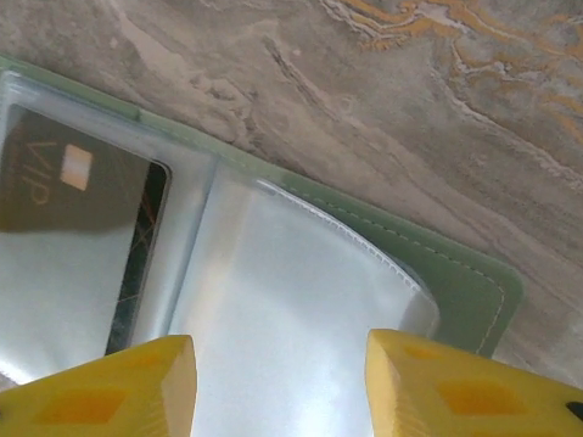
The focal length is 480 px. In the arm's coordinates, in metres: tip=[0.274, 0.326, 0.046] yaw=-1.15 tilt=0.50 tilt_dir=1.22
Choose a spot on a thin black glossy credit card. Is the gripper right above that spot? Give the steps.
Thin black glossy credit card: pixel (67, 186)
Spot straight below the gripper: (321, 304)
Error right in the image: about -0.079 m
Error up in the image: about 0.028 m
Image right, in the arm's axes = (cos(yaw), sin(yaw)) = (cos(-1.15), sin(-1.15)) = (0.408, -0.913)
Image up, in the arm's axes = (-sin(yaw), cos(yaw)) = (0.913, 0.408)
Move = error right * image right + error up * image up = -0.079 * (0.408, -0.913) + 0.028 * (0.913, 0.408) = (-0.007, 0.084) m
Goal = tip + move = (0.274, 0.326) + (-0.007, 0.084) = (0.267, 0.410) m
Distance to move = sqrt((-0.007)^2 + 0.084^2) = 0.084 m
Lined up (within 0.02 m)? 0.084 >= 0.02, so no
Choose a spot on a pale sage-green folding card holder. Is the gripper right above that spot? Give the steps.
Pale sage-green folding card holder: pixel (469, 290)
Spot straight below the gripper: (321, 304)
Error right in the image: about 0.034 m
Error up in the image: about 0.007 m
Image right, in the arm's axes = (cos(yaw), sin(yaw)) = (cos(-1.15), sin(-1.15)) = (0.408, -0.913)
Image up, in the arm's axes = (-sin(yaw), cos(yaw)) = (0.913, 0.408)
Move = error right * image right + error up * image up = 0.034 * (0.408, -0.913) + 0.007 * (0.913, 0.408) = (0.020, -0.028) m
Goal = tip + move = (0.274, 0.326) + (0.020, -0.028) = (0.294, 0.298) m
Distance to move = sqrt(0.020^2 + (-0.028)^2) = 0.034 m
Lined up (within 0.02 m)? 0.034 >= 0.02, so no
